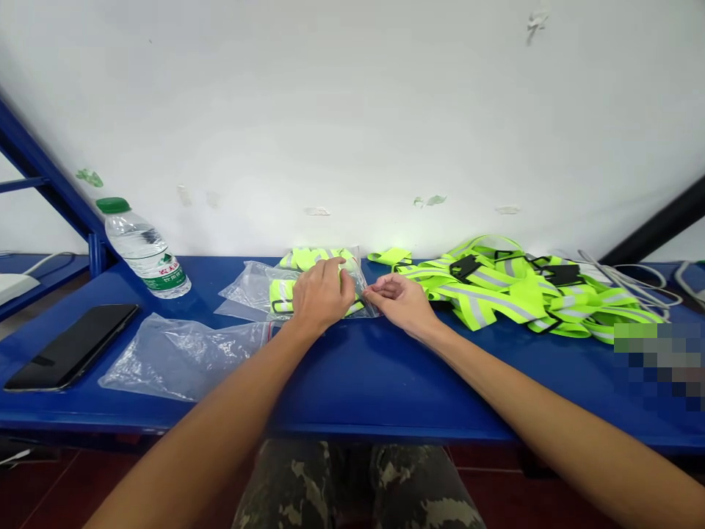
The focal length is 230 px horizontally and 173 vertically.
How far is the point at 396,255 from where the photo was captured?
1.711ft

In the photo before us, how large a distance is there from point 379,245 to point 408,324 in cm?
29.0

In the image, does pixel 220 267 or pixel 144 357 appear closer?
pixel 144 357

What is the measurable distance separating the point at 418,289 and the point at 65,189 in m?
0.67

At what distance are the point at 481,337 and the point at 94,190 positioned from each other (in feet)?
2.62

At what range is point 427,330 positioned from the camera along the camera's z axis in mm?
292

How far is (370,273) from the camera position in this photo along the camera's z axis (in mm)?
547

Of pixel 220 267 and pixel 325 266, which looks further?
pixel 220 267

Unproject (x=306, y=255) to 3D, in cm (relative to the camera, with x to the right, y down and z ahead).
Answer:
(-9.6, -2.4, 47.0)

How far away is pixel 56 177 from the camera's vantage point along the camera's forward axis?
0.34 metres

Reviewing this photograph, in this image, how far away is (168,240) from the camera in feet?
1.57

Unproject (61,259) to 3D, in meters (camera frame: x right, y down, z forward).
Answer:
(-0.691, -0.016, 0.444)

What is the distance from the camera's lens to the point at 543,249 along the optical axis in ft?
2.04

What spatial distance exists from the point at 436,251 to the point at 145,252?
1.856 feet

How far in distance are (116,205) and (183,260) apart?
11.79 inches

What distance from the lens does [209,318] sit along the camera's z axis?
436 millimetres

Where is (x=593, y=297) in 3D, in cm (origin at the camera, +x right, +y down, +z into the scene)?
(33.7, 6.3, 38.7)

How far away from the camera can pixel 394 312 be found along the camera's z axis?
0.31 m

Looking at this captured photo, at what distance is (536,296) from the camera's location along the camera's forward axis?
0.38m

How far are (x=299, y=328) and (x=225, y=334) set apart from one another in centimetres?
10.6
